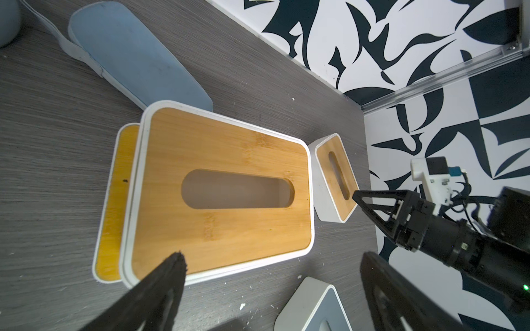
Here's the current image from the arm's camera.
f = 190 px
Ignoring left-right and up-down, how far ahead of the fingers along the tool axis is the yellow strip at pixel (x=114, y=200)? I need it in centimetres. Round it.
About 6 cm.
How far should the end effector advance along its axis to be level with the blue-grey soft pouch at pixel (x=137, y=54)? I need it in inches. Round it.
About 8 in.
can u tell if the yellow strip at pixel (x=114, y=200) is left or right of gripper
Left.
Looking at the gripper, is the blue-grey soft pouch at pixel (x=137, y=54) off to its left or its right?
Left.
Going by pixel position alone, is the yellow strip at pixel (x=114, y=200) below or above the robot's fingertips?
Above.
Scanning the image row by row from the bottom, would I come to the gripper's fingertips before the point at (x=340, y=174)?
Yes.
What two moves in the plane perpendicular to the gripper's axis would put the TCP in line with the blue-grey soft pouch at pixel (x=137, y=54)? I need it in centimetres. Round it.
17 cm left, then 9 cm up.
